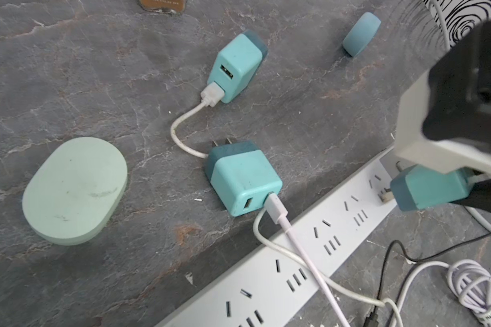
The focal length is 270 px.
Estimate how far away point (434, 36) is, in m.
0.526
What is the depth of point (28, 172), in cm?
16.0
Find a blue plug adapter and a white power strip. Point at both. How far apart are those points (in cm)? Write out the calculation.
Blue plug adapter: pixel (239, 58), depth: about 21.2 cm
White power strip: pixel (223, 326), depth: about 14.6 cm
Offset in the image plane: about 16.8 cm
Depth offset = 21.2 - 14.6 = 6.6 cm
Distance = sqrt(offset in the image plane^2 + depth offset^2) = sqrt(16.8^2 + 6.6^2) = 18.0 cm
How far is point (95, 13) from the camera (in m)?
0.218
